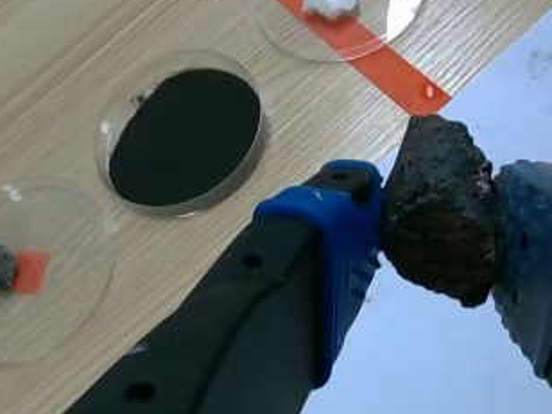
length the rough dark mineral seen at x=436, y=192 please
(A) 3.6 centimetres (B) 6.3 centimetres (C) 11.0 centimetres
A
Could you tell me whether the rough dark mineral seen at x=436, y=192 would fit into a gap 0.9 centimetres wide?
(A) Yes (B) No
B
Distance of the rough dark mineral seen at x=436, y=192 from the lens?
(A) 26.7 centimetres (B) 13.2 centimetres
B
